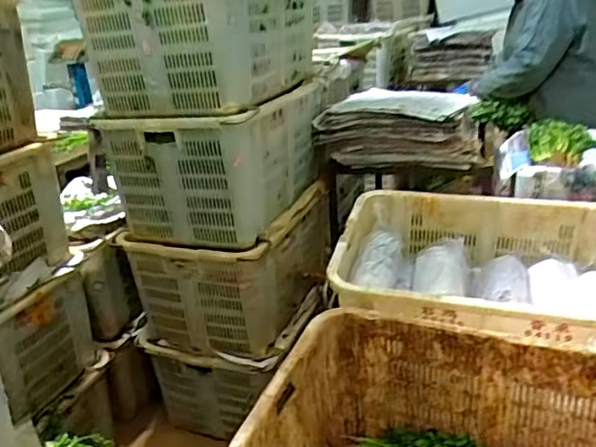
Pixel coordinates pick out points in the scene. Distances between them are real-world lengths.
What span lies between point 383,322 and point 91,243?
890 millimetres

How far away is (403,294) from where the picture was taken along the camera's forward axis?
3.602 ft

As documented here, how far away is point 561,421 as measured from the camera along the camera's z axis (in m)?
0.990

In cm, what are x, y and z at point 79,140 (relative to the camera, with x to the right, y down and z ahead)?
(-92.0, -35.0, 219.1)

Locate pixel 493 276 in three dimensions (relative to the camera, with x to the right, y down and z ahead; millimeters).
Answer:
(492, 134, 1381)

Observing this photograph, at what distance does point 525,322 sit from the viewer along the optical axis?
1.043m

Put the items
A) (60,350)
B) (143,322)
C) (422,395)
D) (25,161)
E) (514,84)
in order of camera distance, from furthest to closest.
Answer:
1. (514,84)
2. (143,322)
3. (60,350)
4. (25,161)
5. (422,395)

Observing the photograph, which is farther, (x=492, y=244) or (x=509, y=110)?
(x=509, y=110)

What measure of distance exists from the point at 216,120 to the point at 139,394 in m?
0.926

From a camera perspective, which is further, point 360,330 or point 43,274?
point 43,274

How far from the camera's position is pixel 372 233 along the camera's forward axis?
1422mm

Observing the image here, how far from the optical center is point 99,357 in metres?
1.535

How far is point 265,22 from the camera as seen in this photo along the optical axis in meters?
1.269

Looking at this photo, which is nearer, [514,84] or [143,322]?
[143,322]

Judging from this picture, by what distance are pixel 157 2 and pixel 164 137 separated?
304 mm

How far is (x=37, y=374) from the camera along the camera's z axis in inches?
52.31

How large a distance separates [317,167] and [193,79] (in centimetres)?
64.0

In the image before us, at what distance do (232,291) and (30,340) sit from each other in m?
0.519

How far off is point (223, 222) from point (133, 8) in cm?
54.2

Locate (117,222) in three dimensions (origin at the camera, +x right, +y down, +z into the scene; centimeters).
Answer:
(-53.6, -0.4, 155.1)

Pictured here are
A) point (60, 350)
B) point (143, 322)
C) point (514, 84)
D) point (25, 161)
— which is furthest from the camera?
point (514, 84)

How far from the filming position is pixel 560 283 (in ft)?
4.550

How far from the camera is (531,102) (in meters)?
2.027
